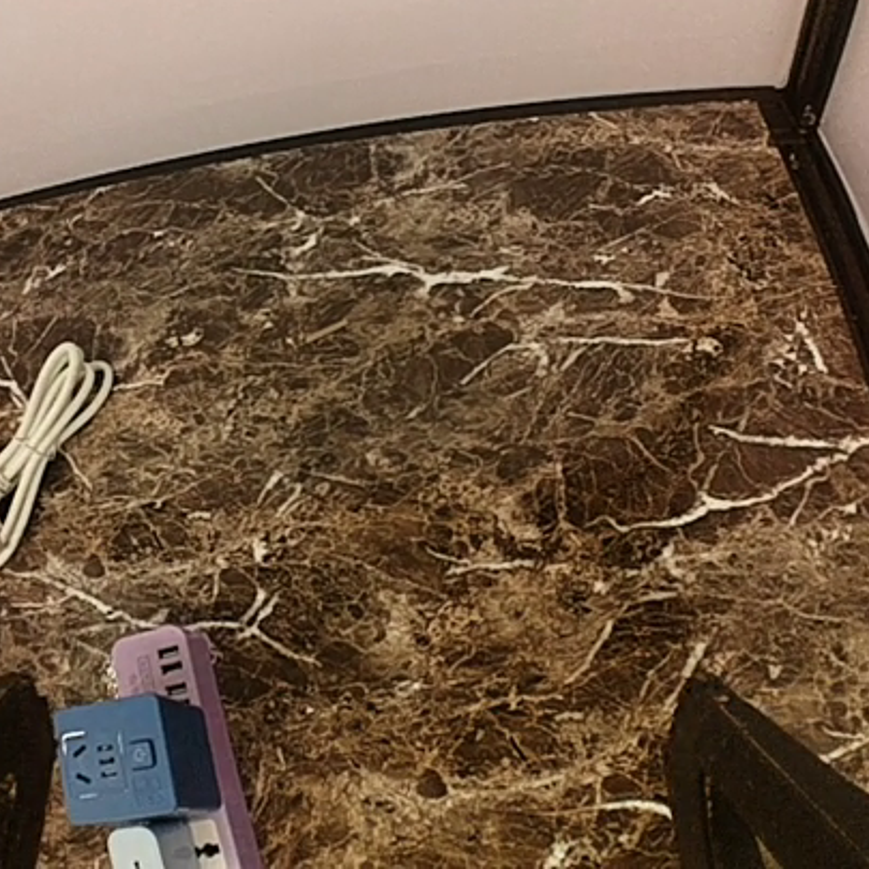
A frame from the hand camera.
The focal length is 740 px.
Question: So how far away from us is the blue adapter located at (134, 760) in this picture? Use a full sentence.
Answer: The blue adapter located at (134, 760) sits 11.4 in from the camera.

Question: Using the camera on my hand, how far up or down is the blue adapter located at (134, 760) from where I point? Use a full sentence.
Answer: According to the wrist camera, the blue adapter located at (134, 760) sits relative to the claw's center line at 8.0 in down.

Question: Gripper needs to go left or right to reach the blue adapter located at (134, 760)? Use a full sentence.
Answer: To line up with the blue adapter located at (134, 760), the gripper must shift left.

